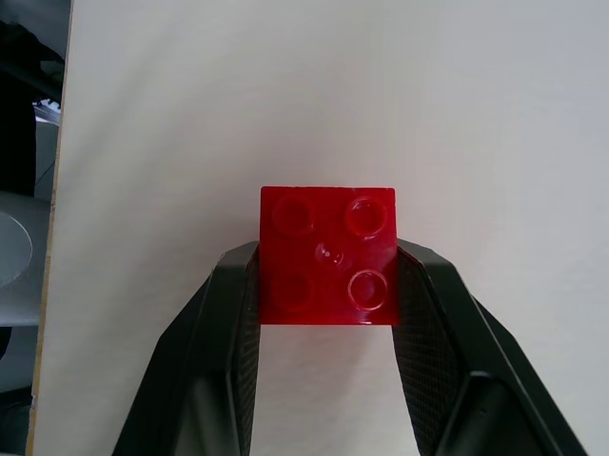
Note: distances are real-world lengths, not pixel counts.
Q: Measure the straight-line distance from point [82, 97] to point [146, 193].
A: ~1.7 inches.
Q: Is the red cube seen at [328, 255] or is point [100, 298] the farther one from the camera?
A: Point [100, 298].
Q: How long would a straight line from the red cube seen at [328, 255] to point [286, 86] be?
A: ~3.0 inches.
